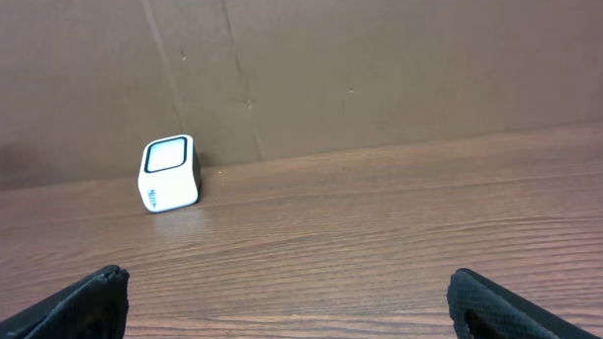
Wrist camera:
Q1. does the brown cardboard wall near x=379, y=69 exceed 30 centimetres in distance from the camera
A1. Yes.

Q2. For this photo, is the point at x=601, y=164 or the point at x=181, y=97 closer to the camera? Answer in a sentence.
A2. That's the point at x=601, y=164.

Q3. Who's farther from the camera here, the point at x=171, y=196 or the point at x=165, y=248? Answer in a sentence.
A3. I think the point at x=171, y=196.

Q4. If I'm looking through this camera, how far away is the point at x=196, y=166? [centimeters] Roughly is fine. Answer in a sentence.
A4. The camera is 58 centimetres from the point at x=196, y=166.

